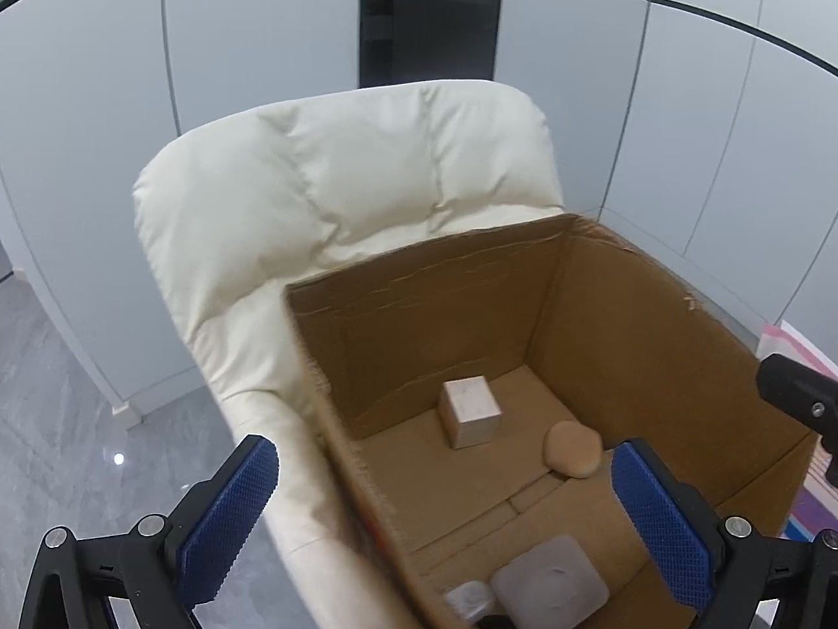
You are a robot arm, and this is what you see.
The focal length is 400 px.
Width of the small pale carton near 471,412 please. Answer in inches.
Around 2.4 in.
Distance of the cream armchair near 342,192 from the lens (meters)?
Around 0.397 m.
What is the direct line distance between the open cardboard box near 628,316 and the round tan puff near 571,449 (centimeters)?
Around 15.1 cm.
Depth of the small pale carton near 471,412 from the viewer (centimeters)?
Around 37.8 cm.
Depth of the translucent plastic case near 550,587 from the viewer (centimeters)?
Around 28.8 cm.
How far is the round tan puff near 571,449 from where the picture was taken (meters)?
Around 0.389 m.
